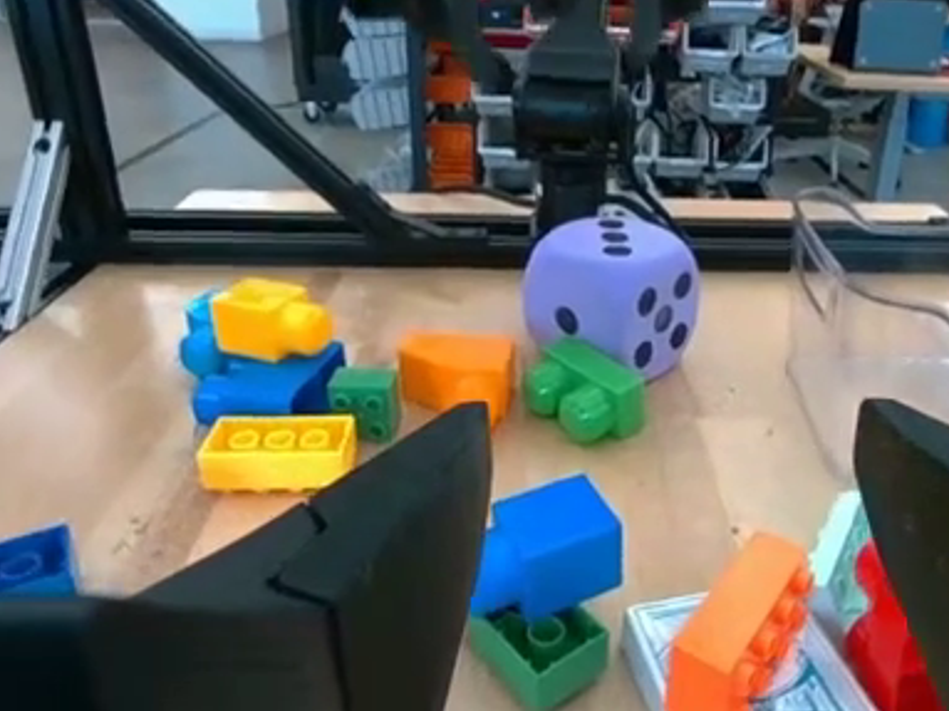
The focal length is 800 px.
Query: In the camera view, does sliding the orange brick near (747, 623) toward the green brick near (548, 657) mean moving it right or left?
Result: left
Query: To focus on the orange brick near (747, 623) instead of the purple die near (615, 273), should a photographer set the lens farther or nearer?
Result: nearer
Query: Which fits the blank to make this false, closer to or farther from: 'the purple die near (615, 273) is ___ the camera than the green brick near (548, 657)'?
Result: closer to
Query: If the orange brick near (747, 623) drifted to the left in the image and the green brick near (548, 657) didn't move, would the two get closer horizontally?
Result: yes
